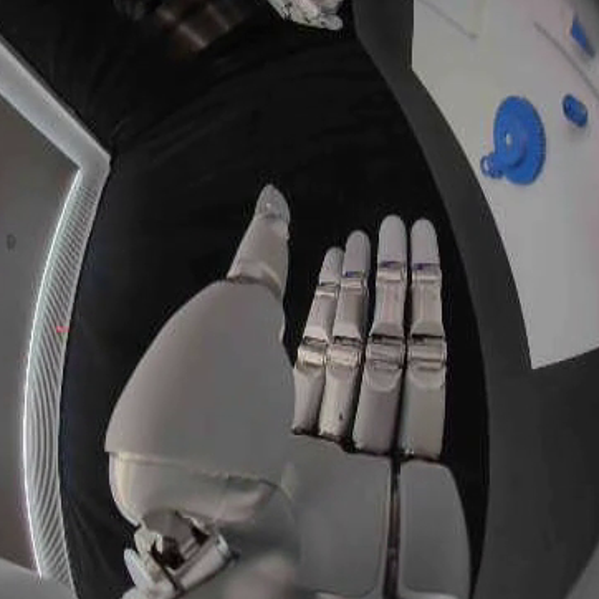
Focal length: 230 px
closest to lens, the spot at (x=197, y=174) or the spot at (x=409, y=196): the spot at (x=409, y=196)
depth order the spot at (x=437, y=124) vs the spot at (x=305, y=177) - farther: the spot at (x=305, y=177)
the spot at (x=144, y=176) camera depth: 1039 millimeters
the spot at (x=91, y=250) observed depth: 1070 millimeters
depth to the spot at (x=101, y=144): 1164 millimeters
